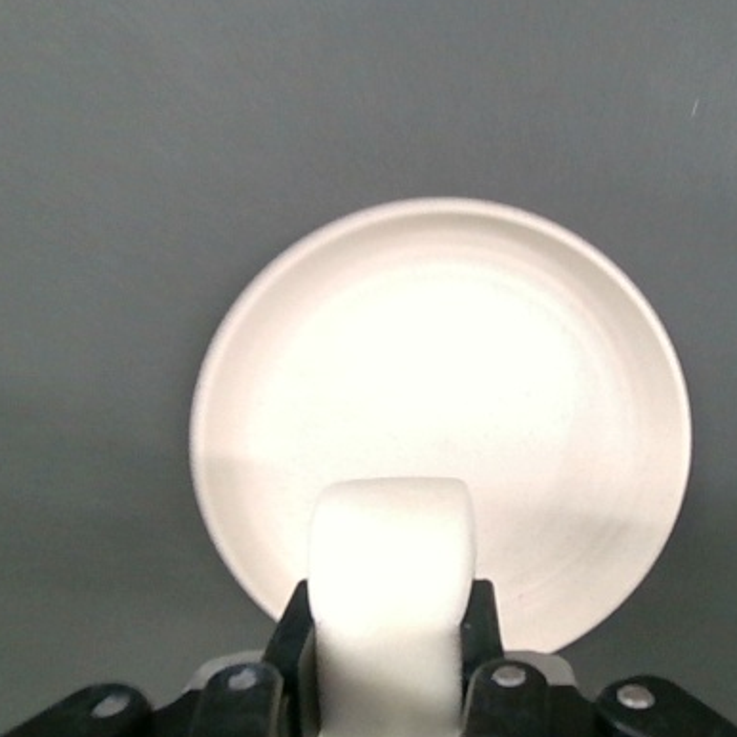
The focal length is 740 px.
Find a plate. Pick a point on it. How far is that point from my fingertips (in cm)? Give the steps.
Where the fingertips would meet: at (396, 654), depth ≈ 16.4 cm
Plate: at (430, 336), depth ≈ 30.6 cm
Forward = object depth - fingertip depth = 30.6 - 16.4 = 14.2 cm
Right of the fingertips ≈ 0.5 cm
Down from the fingertips ≈ -7.8 cm
Straight-line distance = √(forward² + right² + down²) = √(14.2² + 0.5² + (-7.8)²) = 16.2 cm
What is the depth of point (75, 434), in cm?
31.7
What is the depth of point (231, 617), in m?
0.336
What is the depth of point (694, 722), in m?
0.104
